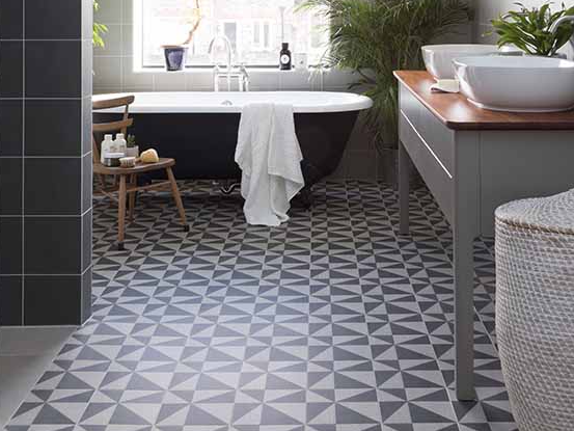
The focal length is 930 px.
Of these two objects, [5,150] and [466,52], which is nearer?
[5,150]

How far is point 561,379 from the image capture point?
2.38 metres

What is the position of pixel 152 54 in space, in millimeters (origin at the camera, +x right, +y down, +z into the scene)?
(-1105, -1317, 7668)

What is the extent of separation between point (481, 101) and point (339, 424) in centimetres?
117

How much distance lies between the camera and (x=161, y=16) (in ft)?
25.1

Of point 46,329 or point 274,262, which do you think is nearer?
point 46,329

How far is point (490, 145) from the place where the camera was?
289cm

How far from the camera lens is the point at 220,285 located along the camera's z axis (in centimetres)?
442

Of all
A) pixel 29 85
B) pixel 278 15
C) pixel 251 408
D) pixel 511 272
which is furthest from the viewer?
pixel 278 15

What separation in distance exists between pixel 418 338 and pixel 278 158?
7.78ft

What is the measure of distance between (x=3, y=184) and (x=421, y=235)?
256cm

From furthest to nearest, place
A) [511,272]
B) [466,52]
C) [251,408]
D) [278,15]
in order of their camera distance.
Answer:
[278,15], [466,52], [251,408], [511,272]

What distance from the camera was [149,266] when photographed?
4.77 metres

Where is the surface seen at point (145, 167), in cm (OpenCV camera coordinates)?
(-80, -27, 527)

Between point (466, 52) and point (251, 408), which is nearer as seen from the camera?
point (251, 408)

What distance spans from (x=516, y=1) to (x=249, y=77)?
7.90 feet

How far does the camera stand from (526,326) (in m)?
2.44

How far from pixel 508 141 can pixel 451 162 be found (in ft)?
0.68

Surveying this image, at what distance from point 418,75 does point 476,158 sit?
6.97ft

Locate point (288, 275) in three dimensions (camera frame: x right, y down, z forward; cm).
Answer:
(1, 30, 459)

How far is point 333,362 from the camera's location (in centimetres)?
339

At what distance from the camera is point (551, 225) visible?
2381mm

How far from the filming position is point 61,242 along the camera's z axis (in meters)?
3.72
